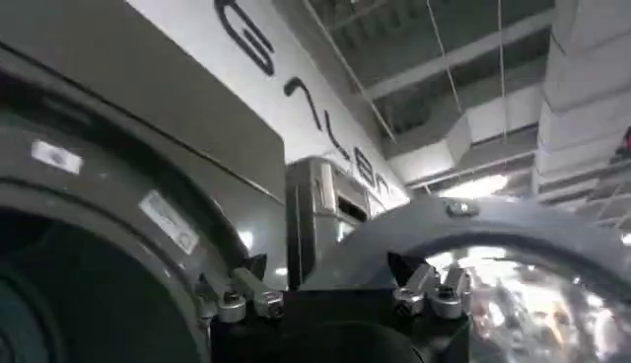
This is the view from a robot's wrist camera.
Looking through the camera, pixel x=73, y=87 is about 30.6 cm away.
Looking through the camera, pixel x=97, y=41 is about 34.1 cm away.
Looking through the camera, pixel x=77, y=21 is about 33.0 cm away.
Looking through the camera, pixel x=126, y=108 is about 34.5 cm away.
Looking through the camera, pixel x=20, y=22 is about 27.9 cm away.
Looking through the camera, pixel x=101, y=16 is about 35.8 cm away.
